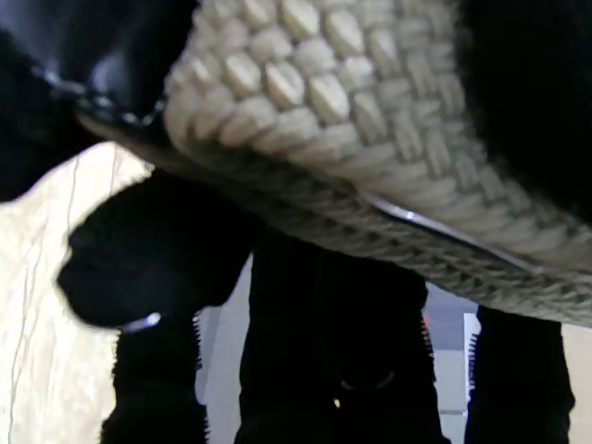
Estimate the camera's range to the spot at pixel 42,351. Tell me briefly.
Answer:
0.268 metres or so.
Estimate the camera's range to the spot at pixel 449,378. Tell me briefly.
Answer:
0.373 metres or so.
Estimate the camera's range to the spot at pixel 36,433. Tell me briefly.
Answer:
0.263 metres or so.
